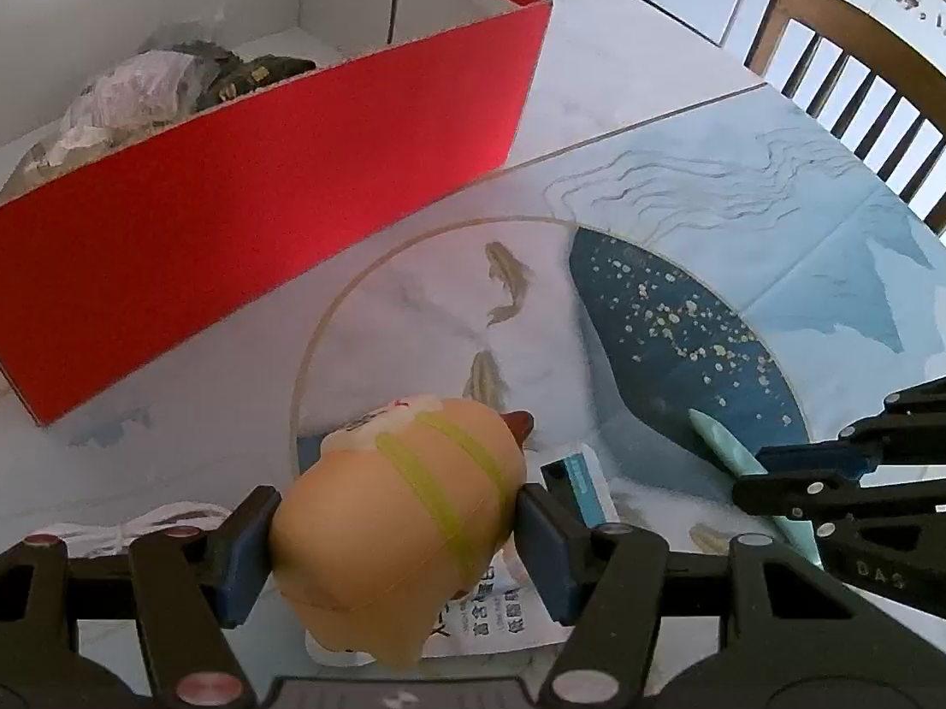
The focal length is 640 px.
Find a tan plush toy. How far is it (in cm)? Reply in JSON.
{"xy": [402, 511], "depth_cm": 12.1}
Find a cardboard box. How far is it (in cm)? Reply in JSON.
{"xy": [93, 273], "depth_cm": 19.7}
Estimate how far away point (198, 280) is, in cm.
24.1
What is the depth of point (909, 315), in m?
0.340
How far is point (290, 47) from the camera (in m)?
0.407
